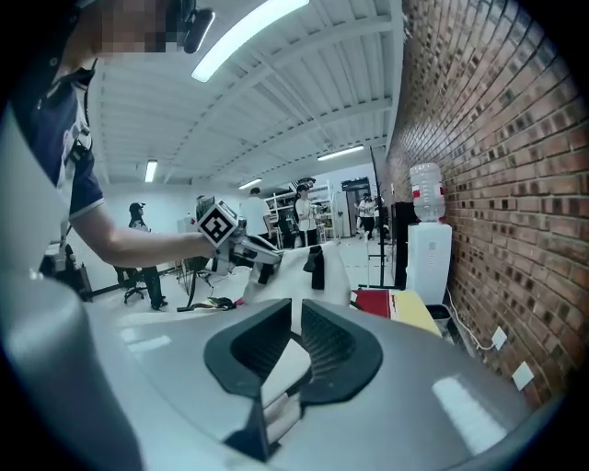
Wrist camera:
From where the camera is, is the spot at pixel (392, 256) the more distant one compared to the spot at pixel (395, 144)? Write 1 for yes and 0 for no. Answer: 0
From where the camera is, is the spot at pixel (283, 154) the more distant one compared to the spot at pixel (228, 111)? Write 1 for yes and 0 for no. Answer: 1
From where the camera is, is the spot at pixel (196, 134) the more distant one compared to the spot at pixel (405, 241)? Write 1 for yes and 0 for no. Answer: 1
